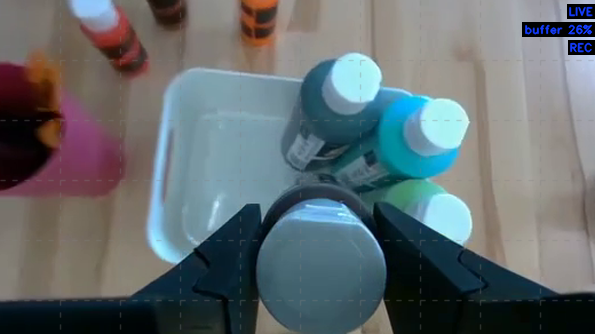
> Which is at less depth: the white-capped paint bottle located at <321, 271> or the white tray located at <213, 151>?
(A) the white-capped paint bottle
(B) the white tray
(A)
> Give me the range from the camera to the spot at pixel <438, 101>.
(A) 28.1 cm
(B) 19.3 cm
(B)
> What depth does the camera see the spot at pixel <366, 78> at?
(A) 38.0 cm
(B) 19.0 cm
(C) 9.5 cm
(B)
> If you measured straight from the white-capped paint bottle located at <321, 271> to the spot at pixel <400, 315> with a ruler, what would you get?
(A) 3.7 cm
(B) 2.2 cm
(B)
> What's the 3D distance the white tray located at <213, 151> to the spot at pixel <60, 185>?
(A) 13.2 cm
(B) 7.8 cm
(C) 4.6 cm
(A)
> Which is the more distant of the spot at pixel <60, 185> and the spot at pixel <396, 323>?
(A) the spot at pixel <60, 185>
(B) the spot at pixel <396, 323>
(A)
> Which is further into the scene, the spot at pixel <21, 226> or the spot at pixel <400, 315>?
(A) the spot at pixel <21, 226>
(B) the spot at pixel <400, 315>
(A)
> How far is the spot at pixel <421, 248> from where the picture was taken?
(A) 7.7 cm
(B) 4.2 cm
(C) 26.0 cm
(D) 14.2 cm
(A)
